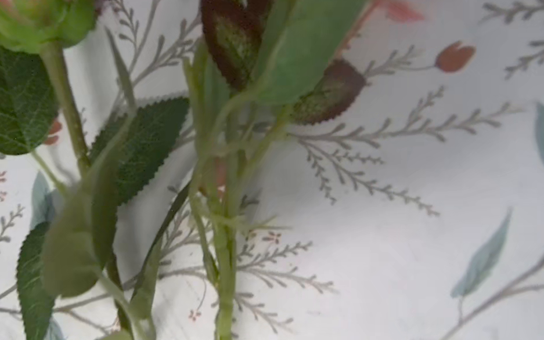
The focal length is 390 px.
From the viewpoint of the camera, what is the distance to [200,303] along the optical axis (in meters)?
0.14

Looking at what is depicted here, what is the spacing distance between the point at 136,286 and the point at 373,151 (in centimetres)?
9.5

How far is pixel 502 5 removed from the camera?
132 mm

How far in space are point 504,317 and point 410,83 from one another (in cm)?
7.3

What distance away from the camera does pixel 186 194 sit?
0.14m

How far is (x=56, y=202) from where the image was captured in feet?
0.48

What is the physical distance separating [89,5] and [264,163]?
7.6 centimetres

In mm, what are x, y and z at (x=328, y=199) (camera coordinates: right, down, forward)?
(17, 10, 136)

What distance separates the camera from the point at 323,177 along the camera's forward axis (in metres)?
0.14

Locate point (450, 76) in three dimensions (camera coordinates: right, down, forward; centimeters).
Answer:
(5.1, -2.5, 13.3)

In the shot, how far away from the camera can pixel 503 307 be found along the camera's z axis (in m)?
0.13

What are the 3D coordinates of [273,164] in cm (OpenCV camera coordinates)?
(-0.1, -0.1, 13.8)

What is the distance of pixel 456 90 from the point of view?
133 millimetres

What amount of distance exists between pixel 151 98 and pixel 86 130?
0.03m

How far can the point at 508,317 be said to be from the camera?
130 millimetres

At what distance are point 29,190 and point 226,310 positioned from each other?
94 mm

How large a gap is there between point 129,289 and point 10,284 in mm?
58

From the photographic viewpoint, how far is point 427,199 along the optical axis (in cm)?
13.3
